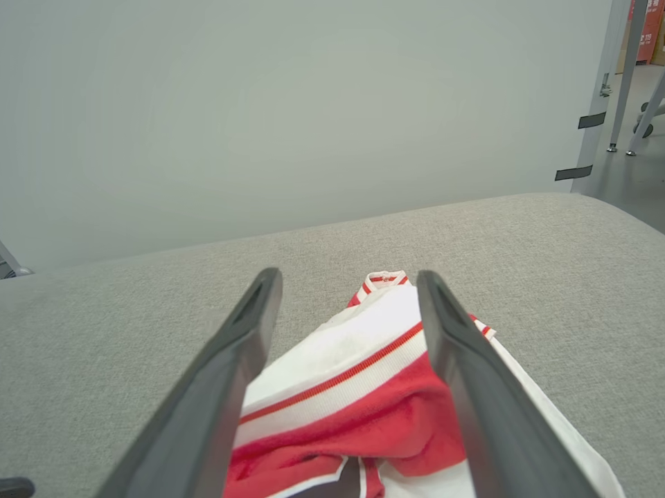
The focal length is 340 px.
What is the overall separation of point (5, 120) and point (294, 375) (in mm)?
724

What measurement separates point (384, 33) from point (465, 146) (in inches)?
8.94

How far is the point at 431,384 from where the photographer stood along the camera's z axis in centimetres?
14.9

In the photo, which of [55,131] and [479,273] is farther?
[55,131]

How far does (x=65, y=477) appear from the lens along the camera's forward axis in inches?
7.96

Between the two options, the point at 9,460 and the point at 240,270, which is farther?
the point at 240,270

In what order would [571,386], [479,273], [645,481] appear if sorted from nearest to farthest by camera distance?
[645,481], [571,386], [479,273]

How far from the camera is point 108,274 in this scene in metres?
0.410

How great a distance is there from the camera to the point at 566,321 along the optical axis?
243 millimetres

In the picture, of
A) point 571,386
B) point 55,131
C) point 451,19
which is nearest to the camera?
point 571,386

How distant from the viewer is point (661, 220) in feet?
3.384

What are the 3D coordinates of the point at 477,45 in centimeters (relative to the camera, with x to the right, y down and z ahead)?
(21.7, -30.4, 49.4)

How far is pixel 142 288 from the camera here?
365mm

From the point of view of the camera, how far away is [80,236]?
27.18 inches

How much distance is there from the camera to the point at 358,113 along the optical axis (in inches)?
21.65

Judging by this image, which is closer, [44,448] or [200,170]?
[44,448]

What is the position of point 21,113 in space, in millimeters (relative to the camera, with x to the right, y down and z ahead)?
(-520, -227, 550)

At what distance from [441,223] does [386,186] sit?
24.5 centimetres

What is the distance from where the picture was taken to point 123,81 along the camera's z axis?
52.3 centimetres

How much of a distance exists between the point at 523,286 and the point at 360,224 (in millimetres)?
203

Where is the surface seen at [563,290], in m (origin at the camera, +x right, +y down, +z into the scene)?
(0.187, 0.033, 0.269)

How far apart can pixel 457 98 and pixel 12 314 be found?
0.658m

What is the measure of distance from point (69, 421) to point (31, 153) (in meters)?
0.579
